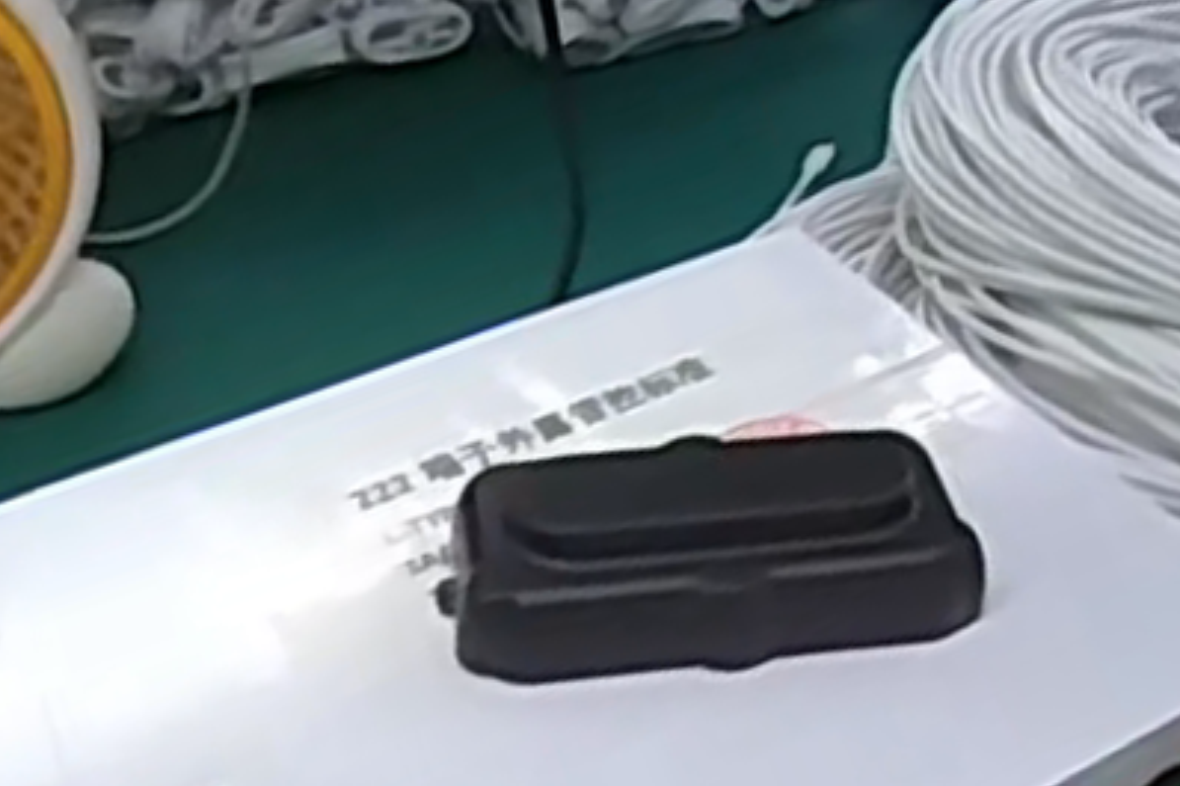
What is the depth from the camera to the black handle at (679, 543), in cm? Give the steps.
Opposite edges: (440, 594), (984, 551)
Physical span across the line of sight ~ 11.4 cm
Span in the image = sqrt((984 - 440)**2 + (594 - 551)**2) = 546 px
Focal length ~ 1960 px
Distance from the camera = focal length * physical span / span in the image = 1960 * 11.4 / 546 = 40.9 cm
